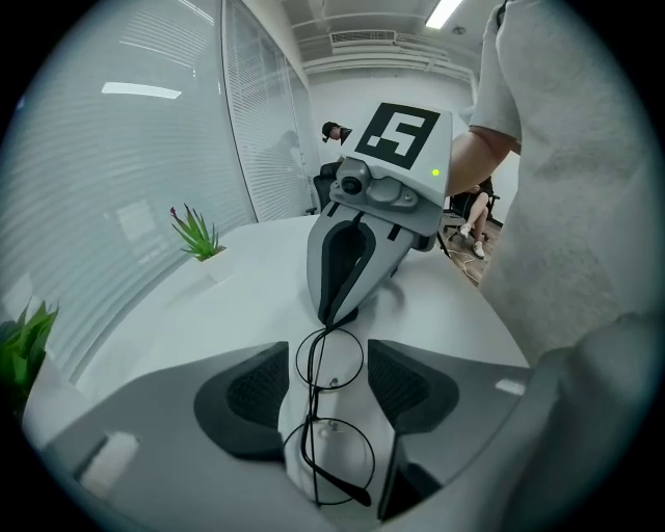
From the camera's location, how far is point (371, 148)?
101 mm

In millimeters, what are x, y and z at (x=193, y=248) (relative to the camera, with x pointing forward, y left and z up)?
(195, 213, 25)

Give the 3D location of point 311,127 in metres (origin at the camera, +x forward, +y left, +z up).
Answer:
(1.758, 0.294, 1.928)

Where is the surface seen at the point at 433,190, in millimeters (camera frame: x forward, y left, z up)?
(85, -66, 48)

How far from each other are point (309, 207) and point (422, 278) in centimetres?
164.2

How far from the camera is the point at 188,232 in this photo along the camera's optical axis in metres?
0.180

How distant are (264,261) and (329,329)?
197 mm

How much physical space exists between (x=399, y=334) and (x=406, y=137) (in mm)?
158

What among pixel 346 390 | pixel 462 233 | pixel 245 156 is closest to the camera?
pixel 346 390

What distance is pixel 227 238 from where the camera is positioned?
1.500 ft

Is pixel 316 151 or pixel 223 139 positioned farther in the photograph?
pixel 316 151

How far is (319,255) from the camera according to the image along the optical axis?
0.462 feet

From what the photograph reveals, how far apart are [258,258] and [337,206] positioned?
0.694 feet

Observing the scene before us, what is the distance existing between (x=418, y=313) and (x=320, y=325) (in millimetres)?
99

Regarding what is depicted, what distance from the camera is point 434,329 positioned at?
0.125m

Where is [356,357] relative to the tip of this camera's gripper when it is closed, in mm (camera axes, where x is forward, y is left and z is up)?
(6, -12, -22)

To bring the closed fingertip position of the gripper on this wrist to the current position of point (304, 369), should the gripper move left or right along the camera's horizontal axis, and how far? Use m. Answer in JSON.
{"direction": "left", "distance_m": 0.030}

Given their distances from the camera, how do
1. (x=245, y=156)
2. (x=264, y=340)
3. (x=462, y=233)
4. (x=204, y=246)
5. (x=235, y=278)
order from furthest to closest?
1. (x=462, y=233)
2. (x=245, y=156)
3. (x=235, y=278)
4. (x=204, y=246)
5. (x=264, y=340)

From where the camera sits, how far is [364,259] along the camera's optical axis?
0.125 meters

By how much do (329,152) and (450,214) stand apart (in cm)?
218.3

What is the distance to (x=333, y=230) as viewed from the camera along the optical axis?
14.0 centimetres

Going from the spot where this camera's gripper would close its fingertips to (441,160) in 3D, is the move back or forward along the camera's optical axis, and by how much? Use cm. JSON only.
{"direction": "back", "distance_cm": 3.2}

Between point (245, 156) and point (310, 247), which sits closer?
point (310, 247)

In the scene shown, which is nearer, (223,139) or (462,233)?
(223,139)

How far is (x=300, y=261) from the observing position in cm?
25.6

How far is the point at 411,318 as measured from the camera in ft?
0.458

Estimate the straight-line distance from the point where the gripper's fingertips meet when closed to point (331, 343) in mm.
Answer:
27
